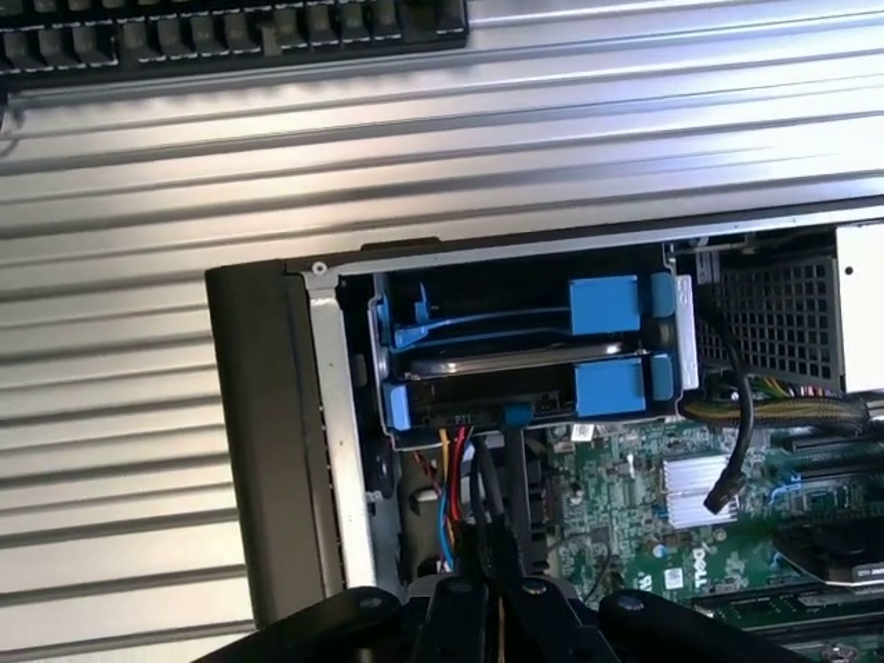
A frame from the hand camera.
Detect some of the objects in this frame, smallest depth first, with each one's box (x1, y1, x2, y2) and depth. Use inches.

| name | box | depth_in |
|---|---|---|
| black power connector cable | [698, 297, 754, 514] | 10.7 |
| black keyboard | [0, 0, 468, 91] | 12.4 |
| silver heatsink | [663, 454, 736, 529] | 13.6 |
| green motherboard | [552, 421, 884, 663] | 14.0 |

